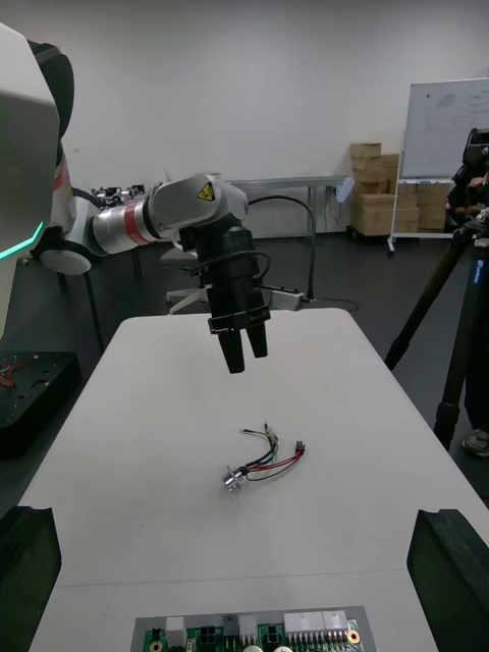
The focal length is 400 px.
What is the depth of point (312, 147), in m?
4.917
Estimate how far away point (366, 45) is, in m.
4.511
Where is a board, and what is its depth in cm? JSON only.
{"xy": [438, 125], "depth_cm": 423.8}
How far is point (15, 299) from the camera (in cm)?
374.2
